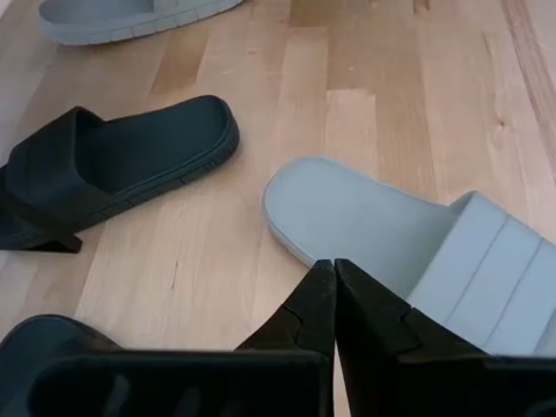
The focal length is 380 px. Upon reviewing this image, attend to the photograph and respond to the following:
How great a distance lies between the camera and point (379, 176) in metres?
0.324

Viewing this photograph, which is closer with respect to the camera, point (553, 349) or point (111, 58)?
point (553, 349)

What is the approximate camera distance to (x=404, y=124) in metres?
0.347

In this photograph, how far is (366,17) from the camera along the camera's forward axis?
42.8cm

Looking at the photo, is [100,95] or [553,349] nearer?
[553,349]

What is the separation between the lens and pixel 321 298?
0.077 metres

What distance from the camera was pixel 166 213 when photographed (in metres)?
0.332

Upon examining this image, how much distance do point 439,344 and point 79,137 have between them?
0.327 m

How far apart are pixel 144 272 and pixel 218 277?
62 millimetres

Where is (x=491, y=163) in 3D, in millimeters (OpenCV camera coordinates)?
(184, -38, 316)

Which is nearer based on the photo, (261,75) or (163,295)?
(163,295)

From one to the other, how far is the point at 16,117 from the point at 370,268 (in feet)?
1.335

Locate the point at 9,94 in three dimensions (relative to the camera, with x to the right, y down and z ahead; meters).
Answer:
(-0.306, -0.130, 0.434)

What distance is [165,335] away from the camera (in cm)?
27.9

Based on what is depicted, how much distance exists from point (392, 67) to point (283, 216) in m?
0.214

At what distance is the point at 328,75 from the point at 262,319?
25.5 centimetres

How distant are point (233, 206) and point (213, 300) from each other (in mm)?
82

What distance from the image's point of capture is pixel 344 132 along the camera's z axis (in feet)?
1.151

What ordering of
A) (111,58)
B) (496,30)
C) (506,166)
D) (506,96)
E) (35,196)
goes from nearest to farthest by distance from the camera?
(35,196) < (506,166) < (506,96) < (496,30) < (111,58)

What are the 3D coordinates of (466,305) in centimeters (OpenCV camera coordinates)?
(10.8, 5.5, 21.0)

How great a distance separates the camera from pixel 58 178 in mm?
285

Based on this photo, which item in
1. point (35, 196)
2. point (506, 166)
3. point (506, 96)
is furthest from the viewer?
point (506, 96)

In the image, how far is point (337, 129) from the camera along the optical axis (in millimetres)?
354
